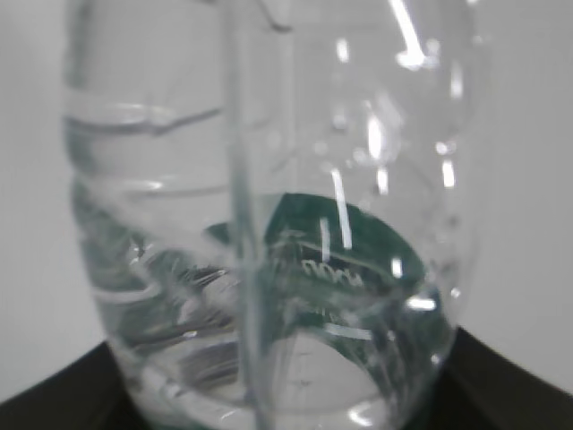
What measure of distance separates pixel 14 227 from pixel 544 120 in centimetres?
31.1

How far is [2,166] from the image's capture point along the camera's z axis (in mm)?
245

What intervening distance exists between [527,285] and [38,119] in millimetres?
312

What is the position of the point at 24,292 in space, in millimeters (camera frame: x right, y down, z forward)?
(-153, 54, 257)

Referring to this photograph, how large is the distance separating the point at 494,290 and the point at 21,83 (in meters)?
0.310

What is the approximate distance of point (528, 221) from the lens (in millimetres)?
262

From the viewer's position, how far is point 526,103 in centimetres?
26.7

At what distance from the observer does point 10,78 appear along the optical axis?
0.832 ft

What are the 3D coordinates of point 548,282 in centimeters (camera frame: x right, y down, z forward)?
(14.9, 4.8, 25.4)

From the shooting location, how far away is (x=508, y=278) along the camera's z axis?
26.5cm

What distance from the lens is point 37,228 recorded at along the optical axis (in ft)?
0.880

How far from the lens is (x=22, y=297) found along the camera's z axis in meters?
0.255

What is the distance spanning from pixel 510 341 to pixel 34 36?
34.4 centimetres

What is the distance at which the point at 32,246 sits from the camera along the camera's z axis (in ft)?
0.869

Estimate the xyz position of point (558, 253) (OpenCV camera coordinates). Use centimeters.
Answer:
(15.4, 3.1, 25.2)

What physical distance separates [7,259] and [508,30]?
32.5 centimetres

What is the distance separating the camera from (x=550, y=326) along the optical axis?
253mm

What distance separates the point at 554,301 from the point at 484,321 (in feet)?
0.133
